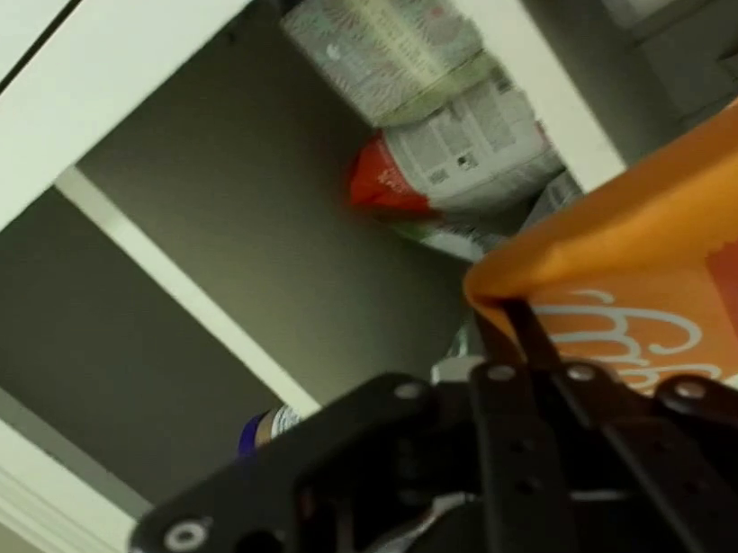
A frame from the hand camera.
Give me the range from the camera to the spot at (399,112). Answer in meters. 0.37 m.
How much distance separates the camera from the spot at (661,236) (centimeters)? 16 cm.
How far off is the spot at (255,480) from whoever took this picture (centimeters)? 10 cm.
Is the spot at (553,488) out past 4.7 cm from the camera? Yes.
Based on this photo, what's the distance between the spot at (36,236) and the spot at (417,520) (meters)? 0.39 m.
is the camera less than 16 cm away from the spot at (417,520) Yes.
